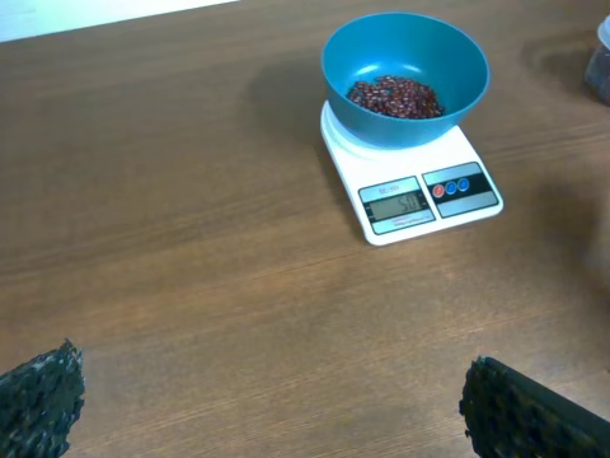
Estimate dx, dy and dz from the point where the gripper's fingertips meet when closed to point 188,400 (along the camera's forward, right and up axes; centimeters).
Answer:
(25.5, -9.4, -11.4)

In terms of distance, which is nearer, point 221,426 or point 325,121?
point 221,426

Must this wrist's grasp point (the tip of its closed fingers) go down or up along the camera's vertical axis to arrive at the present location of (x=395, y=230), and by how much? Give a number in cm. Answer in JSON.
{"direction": "up", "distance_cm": 3.2}

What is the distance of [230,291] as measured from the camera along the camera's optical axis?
0.401 m

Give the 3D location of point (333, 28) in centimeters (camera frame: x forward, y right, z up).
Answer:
(62.1, 4.2, 30.0)

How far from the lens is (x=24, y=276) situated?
1.309 feet

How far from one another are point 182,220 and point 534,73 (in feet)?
1.679

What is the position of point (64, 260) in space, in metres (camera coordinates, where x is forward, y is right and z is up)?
(0.411, -0.249, -0.032)

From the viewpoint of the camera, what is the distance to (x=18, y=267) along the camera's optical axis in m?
0.403

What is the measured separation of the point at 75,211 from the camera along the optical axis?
441 mm

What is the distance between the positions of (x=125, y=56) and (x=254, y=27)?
195 mm

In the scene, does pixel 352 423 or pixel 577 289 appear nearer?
pixel 352 423

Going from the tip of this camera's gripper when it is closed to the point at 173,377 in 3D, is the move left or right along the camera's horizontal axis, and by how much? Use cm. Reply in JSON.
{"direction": "left", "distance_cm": 11.0}

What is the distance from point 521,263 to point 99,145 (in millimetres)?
494

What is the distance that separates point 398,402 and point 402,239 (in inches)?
6.24

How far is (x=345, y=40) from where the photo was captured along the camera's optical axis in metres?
0.460

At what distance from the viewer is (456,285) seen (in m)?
0.414

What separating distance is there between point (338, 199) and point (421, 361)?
0.187 meters

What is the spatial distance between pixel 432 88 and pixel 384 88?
57 millimetres

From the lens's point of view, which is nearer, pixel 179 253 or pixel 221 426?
pixel 221 426

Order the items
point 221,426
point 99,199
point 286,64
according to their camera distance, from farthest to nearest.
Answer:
point 286,64 > point 99,199 > point 221,426

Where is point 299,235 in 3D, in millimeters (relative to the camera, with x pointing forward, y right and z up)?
(436, -7, -7)

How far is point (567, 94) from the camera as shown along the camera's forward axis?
1.840 feet

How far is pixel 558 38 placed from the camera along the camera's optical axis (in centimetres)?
62.2

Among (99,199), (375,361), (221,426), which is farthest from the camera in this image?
(99,199)

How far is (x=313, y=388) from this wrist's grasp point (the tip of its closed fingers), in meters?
0.285

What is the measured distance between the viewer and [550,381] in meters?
0.373
